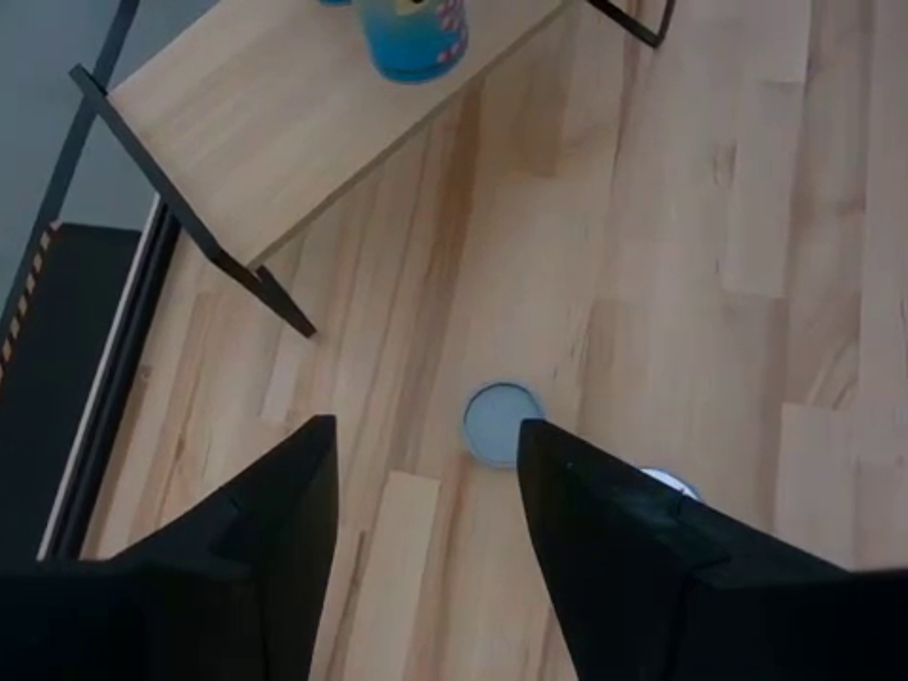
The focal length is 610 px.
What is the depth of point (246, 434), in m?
0.521
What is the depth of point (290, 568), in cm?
7.0
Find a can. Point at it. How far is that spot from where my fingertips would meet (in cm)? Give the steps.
Where the fingertips would meet: at (441, 454), depth: about 11.0 cm
Can: at (415, 29), depth: about 36.1 cm
Ahead = object depth - fingertip depth = 36.1 - 11.0 = 25.1 cm
Right of the fingertips: about 0.8 cm
Down from the fingertips: about -20.7 cm
Straight-line distance = sqrt(ahead^2 + right^2 + down^2) = sqrt(25.1^2 + 0.8^2 + (-20.7)^2) = 32.5 cm
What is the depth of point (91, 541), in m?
0.525
